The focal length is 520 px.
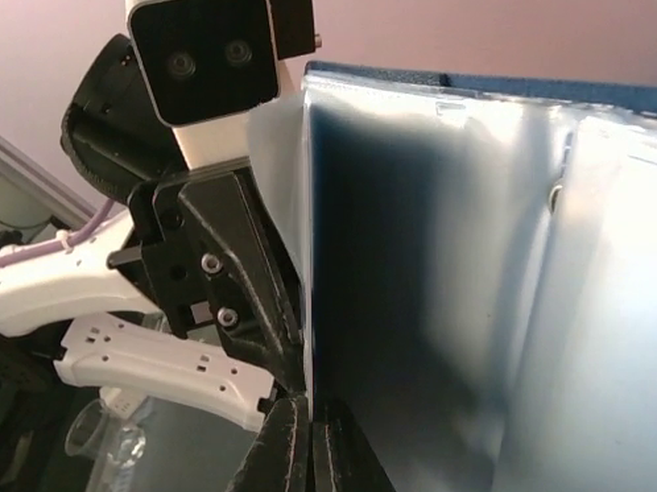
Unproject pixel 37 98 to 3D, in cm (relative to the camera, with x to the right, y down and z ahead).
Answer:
(-35.1, -17.8, 60.6)

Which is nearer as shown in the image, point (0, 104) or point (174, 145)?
point (174, 145)

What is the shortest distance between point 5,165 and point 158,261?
1.920 ft

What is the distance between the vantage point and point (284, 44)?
0.17 m

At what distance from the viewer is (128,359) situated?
0.46m

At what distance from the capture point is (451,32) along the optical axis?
1.890ft

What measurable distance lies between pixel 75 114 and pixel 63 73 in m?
0.43

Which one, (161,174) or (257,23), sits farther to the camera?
(161,174)

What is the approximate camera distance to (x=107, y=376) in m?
0.46

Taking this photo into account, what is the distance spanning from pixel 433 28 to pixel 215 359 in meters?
0.42

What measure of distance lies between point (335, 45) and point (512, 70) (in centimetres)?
20.8

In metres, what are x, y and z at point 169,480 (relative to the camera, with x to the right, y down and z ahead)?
(-0.226, 0.334, 0.727)

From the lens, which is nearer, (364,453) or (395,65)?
(364,453)

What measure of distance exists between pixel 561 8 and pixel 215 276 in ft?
1.79

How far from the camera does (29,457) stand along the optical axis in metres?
2.70

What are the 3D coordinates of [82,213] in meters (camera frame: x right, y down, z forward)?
(-0.344, -0.046, 0.709)

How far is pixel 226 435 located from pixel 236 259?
632mm

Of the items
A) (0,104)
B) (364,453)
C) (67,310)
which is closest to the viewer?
(364,453)

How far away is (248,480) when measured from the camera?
0.06 meters

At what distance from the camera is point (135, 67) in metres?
0.23

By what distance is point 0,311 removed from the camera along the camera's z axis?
0.39 meters

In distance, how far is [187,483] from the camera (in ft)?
2.29

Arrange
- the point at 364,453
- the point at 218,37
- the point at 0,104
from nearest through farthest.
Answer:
the point at 364,453, the point at 218,37, the point at 0,104
